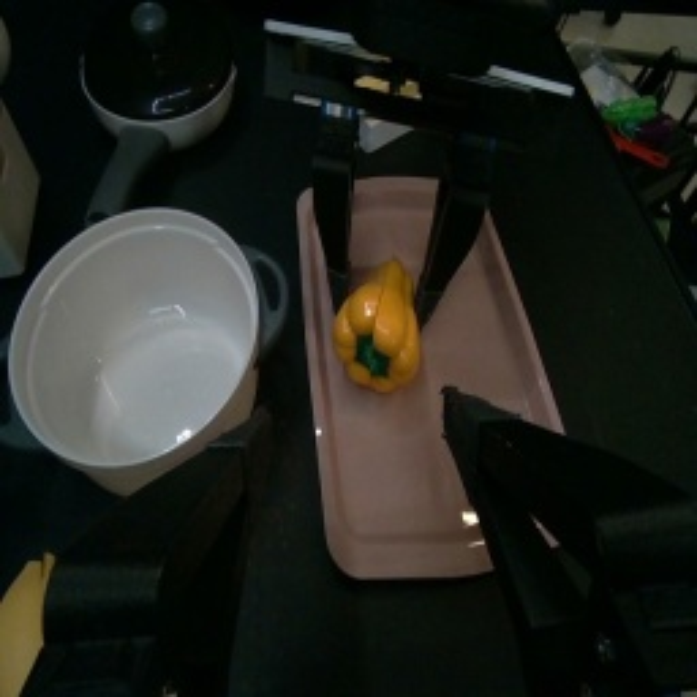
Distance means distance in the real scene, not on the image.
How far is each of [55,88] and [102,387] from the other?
221 millimetres

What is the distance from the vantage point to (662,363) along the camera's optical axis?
0.294 meters

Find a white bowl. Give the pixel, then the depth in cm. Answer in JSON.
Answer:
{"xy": [137, 341], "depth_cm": 23.3}

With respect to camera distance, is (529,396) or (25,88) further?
(25,88)

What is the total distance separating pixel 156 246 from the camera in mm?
221

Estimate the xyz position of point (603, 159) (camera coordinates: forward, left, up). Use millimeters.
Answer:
(384, -230, 131)

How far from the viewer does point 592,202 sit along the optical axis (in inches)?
14.07

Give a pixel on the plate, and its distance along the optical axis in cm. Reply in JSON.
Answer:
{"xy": [409, 466], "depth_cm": 23.3}

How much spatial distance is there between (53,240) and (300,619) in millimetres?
229

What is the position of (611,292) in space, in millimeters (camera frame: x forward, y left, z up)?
(317, -196, 33)

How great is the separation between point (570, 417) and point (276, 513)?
18.5 cm

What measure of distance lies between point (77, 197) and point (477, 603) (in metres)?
0.307

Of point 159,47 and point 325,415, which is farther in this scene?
point 159,47

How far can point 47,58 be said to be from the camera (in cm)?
33.9

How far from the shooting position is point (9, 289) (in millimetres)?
243

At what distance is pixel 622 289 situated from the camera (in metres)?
0.320

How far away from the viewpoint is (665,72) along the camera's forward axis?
1114 millimetres

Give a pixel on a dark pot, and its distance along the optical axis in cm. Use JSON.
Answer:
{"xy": [153, 85], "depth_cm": 28.3}

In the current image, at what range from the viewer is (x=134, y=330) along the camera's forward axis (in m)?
0.232

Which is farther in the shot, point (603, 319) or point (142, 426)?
point (603, 319)
